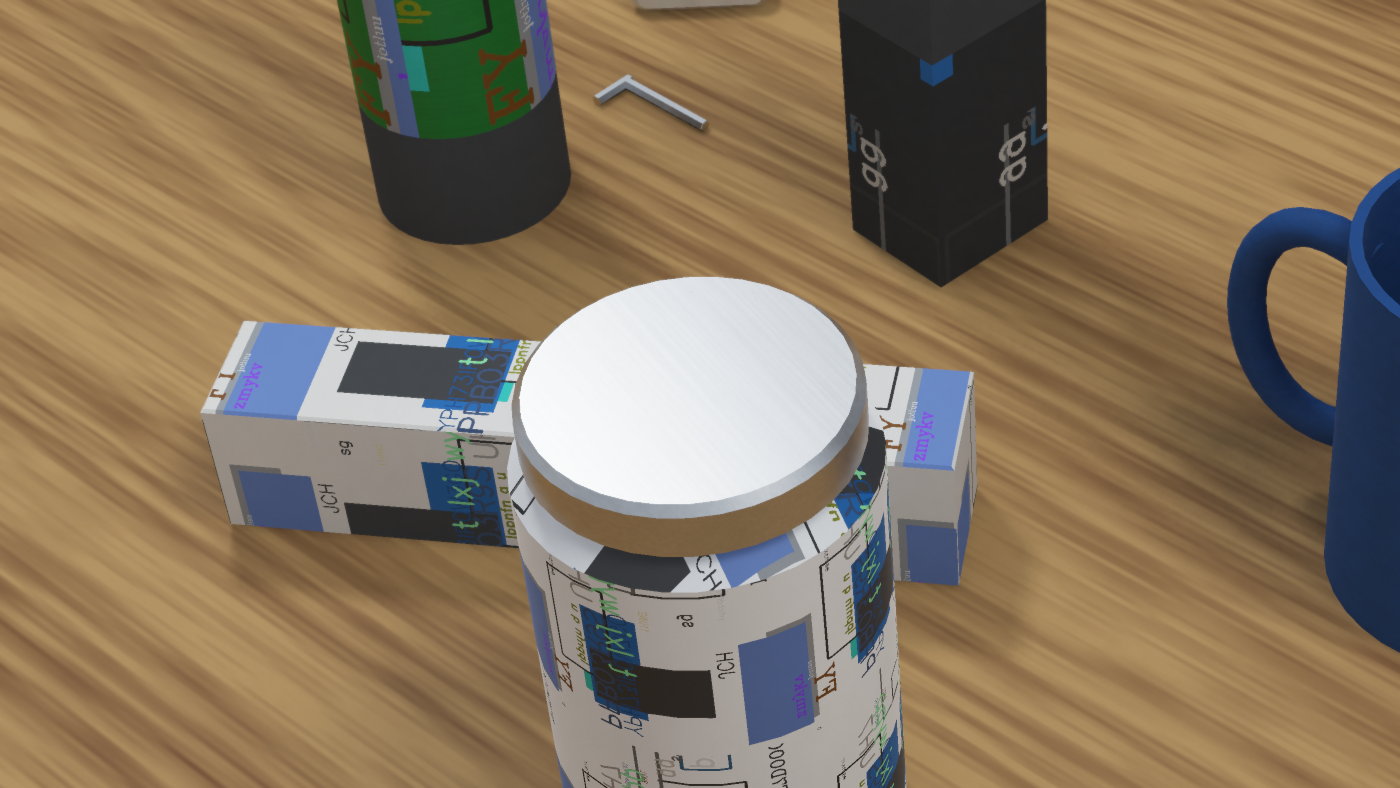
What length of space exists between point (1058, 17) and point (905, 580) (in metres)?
0.255

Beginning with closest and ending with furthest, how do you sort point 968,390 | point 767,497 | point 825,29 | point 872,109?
point 767,497
point 968,390
point 872,109
point 825,29

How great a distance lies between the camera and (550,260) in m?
0.870

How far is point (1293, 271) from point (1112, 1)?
14.4cm

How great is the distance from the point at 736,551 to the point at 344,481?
208mm

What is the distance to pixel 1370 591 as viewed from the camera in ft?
2.375

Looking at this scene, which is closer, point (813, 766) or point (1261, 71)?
point (813, 766)

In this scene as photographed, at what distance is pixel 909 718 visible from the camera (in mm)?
725

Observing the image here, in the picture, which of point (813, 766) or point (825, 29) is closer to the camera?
point (813, 766)

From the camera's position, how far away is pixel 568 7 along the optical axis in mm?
967

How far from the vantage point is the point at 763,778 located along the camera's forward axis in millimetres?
635

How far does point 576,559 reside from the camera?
60.2 centimetres

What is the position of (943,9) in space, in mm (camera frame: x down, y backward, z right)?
(-103, -783, 65)

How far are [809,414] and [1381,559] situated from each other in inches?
7.31

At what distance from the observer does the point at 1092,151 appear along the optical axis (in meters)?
0.886

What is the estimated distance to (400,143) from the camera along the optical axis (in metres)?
0.859

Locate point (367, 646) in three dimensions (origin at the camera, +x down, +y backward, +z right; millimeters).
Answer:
(65, -760, -86)
